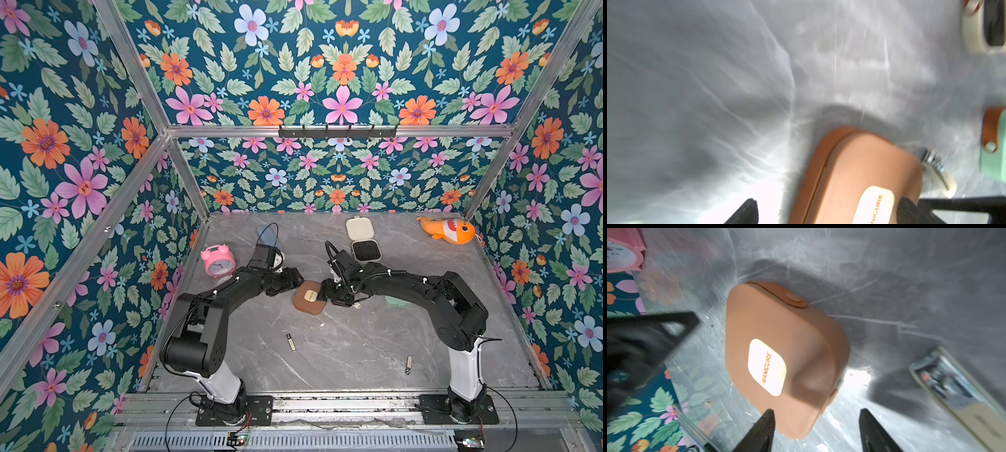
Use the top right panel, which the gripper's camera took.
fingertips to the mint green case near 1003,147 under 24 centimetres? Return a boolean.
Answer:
False
